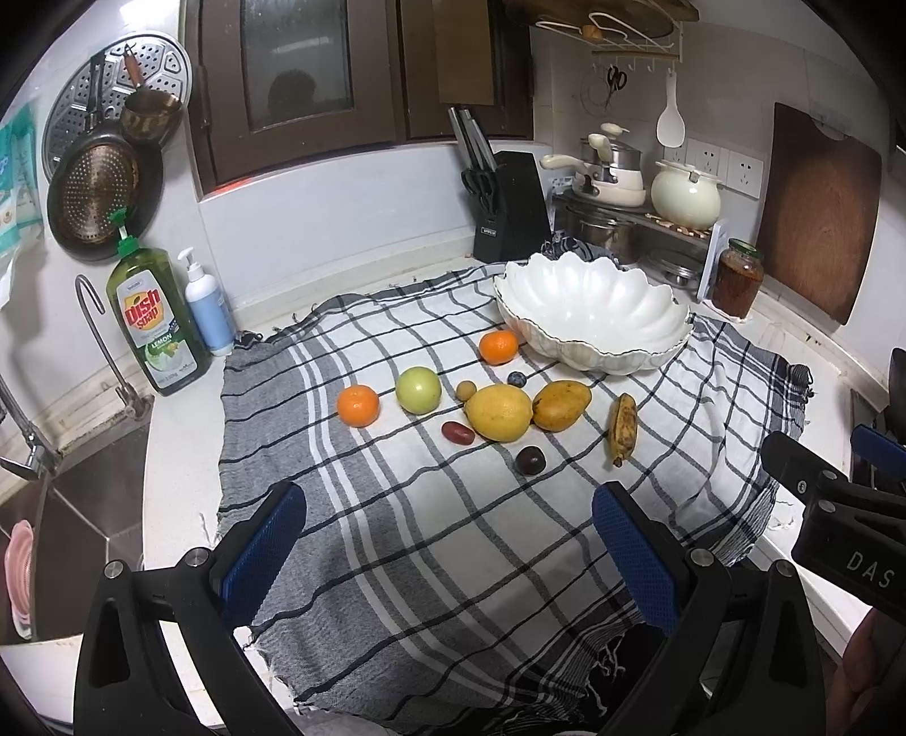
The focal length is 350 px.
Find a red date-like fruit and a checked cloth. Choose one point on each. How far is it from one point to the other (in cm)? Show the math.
Red date-like fruit: pixel (457, 432), depth ~ 33.4 cm
Checked cloth: pixel (397, 567), depth ~ 24.6 cm
Gap in the image plane ~ 10.9 cm
Depth gap = 33.4 - 24.6 = 8.8 cm
Distance = sqrt(gap in the image plane**2 + depth gap**2) = sqrt(10.9**2 + 8.8**2) = 14.0 cm
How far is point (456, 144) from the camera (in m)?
0.580
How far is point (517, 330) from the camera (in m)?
0.419
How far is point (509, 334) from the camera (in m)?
0.415
